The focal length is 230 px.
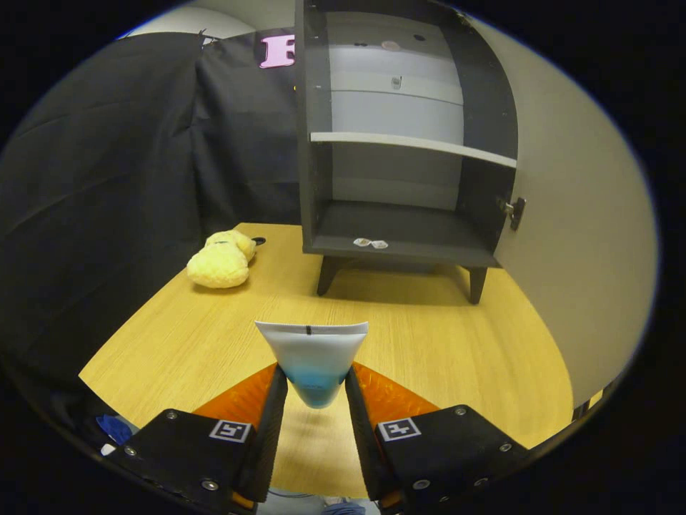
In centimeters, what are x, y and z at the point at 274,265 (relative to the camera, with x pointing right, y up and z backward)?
(-16.3, -2.0, -54.6)

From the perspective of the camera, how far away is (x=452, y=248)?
1.309 feet

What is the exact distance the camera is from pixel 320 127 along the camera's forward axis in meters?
0.353

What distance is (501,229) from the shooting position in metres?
0.347

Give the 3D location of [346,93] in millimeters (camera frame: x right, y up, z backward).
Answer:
(23, 468, -443)

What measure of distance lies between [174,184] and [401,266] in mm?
853

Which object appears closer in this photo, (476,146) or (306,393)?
(306,393)

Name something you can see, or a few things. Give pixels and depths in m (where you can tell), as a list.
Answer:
- handle [514,212]: 0.299 m
- wooden table [426,336]: 0.362 m
- dark grey cabinet [399,143]: 0.290 m
- yellow plush toy [220,261]: 0.425 m
- white-and-blue squeeze tube [313,354]
- dark bottom floor [406,232]: 0.444 m

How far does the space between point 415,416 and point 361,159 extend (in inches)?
23.05

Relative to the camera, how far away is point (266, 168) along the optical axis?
0.791 metres

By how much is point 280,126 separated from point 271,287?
680 mm

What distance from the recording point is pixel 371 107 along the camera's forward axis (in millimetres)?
462

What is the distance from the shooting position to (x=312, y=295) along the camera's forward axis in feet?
1.488

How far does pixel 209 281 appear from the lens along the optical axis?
0.423 m

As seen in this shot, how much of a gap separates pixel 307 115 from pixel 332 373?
0.338m

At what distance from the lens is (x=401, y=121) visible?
18.73 inches

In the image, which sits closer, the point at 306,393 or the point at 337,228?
the point at 306,393

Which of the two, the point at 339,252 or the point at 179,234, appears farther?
the point at 179,234
